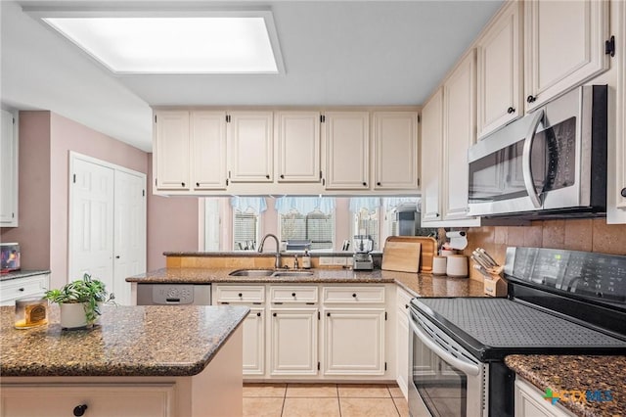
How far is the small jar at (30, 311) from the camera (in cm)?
129.1
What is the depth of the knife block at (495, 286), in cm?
180.8
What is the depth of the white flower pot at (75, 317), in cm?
123.8
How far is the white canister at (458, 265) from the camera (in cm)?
254.7
